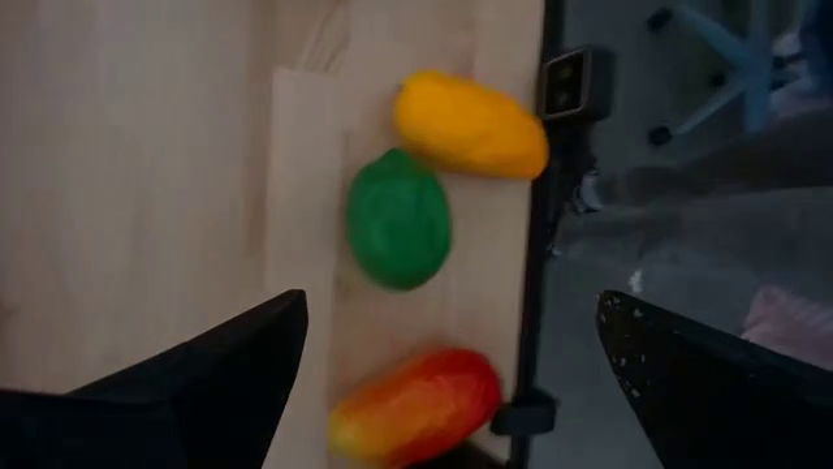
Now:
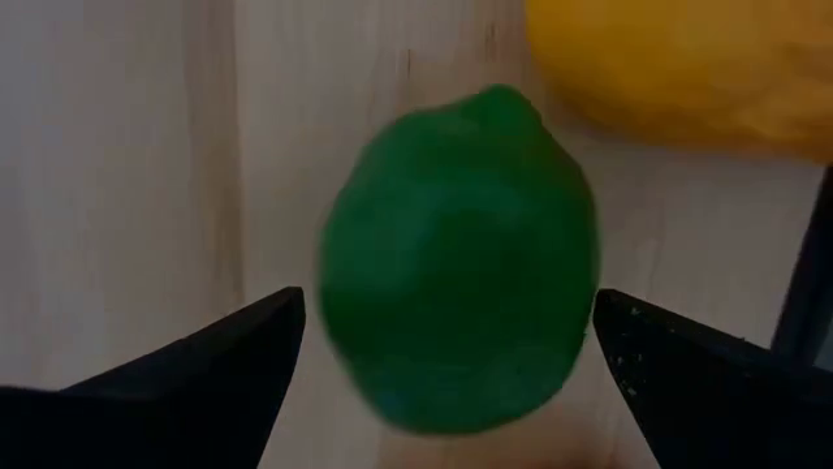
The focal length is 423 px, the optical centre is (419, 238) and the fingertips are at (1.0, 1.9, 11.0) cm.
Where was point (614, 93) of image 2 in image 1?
[432, 150]
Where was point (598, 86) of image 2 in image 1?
[426, 147]
